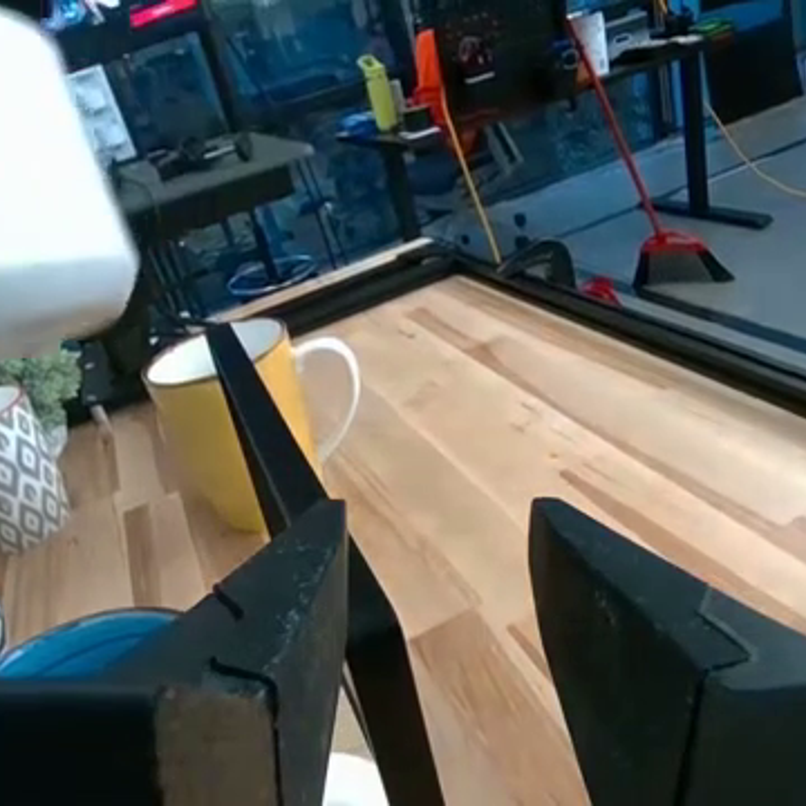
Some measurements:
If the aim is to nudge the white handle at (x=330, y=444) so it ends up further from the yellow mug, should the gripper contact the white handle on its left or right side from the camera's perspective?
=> Left
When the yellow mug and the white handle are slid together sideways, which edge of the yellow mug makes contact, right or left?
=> Right
